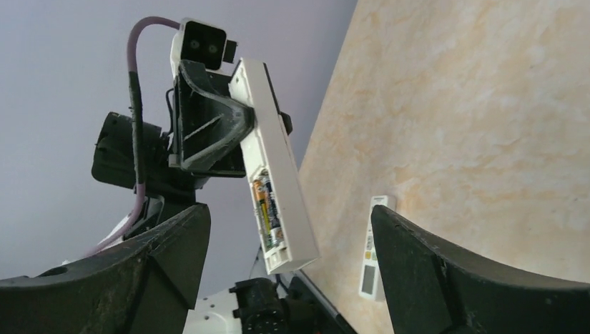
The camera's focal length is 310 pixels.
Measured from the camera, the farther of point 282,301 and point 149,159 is point 282,301.
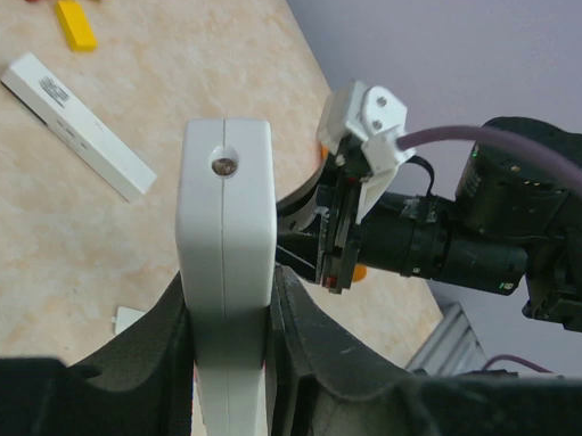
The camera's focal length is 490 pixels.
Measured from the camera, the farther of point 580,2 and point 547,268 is point 580,2.
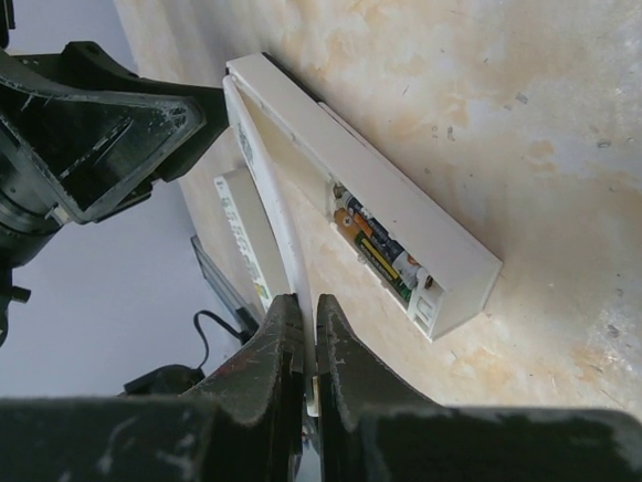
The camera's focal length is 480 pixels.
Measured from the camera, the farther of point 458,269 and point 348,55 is point 348,55.
